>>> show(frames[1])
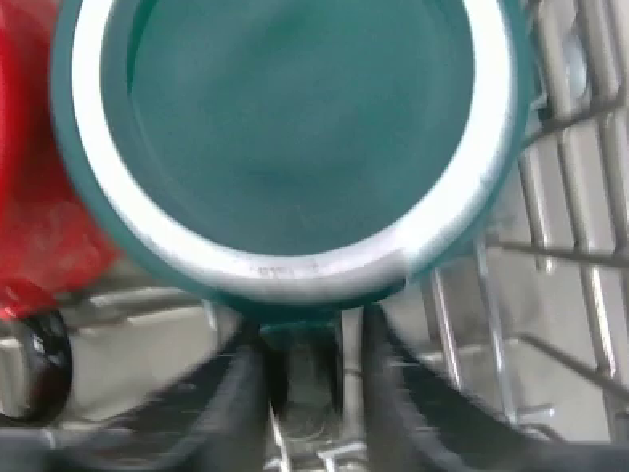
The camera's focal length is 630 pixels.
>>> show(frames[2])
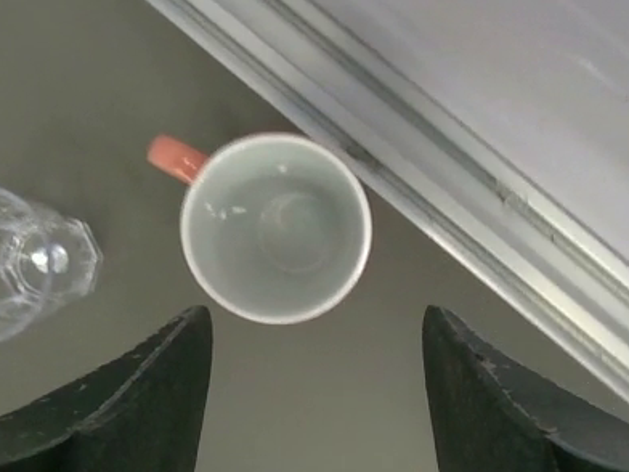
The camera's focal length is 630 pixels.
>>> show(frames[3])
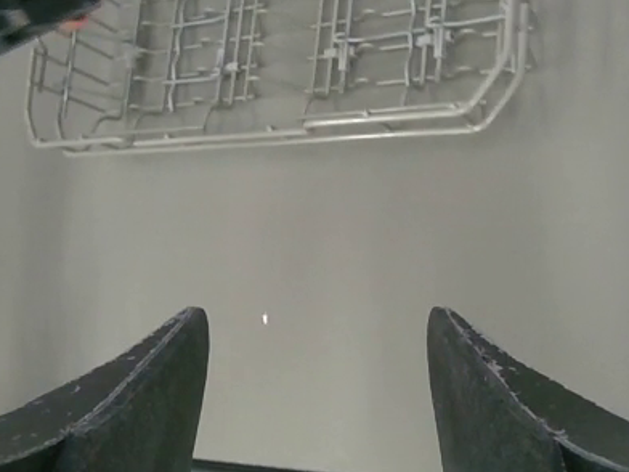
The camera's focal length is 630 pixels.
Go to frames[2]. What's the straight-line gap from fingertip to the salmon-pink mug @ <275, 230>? 0.169 m
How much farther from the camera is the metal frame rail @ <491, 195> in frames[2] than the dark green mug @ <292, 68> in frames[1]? 0.214 m
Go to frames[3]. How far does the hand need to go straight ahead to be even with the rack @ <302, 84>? 0.361 m
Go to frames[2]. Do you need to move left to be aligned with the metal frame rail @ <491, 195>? No
